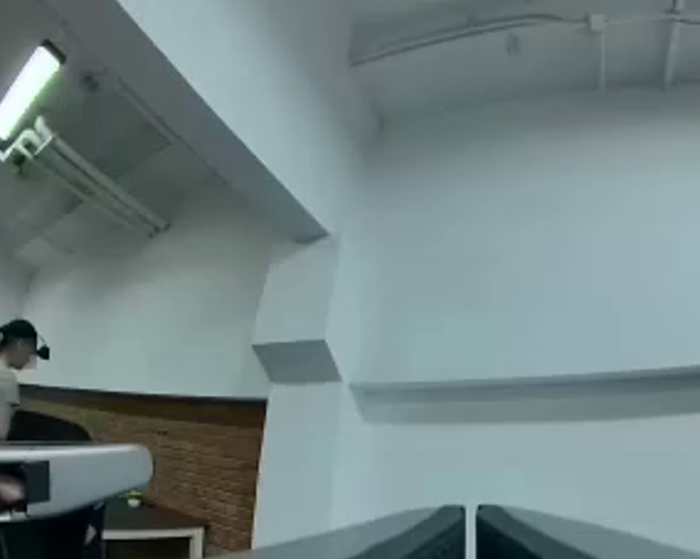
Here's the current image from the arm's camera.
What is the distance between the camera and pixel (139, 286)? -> roughly 3.17 m
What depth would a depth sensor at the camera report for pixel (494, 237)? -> roughly 1.60 m
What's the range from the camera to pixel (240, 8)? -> roughly 1.36 m
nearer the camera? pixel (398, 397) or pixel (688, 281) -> pixel (688, 281)
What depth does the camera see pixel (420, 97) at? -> roughly 2.22 m
